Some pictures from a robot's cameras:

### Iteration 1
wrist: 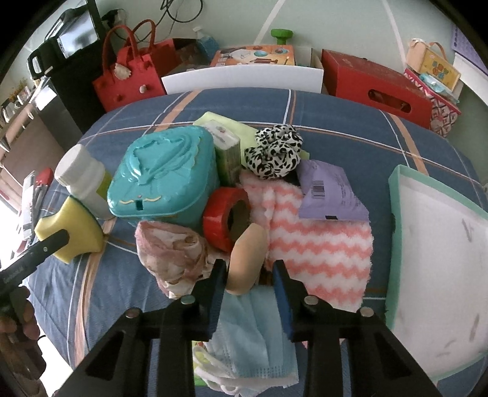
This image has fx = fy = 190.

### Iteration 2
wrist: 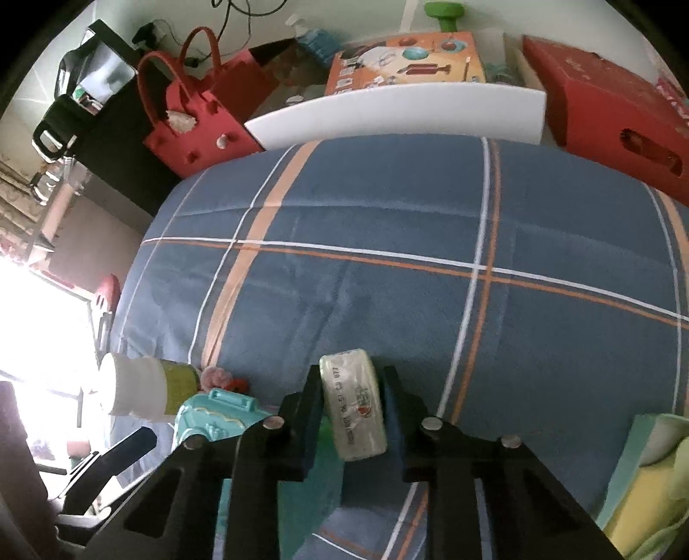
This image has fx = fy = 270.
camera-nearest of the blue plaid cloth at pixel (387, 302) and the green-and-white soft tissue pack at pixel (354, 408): green-and-white soft tissue pack
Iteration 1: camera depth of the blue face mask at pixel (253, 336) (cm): 10.8
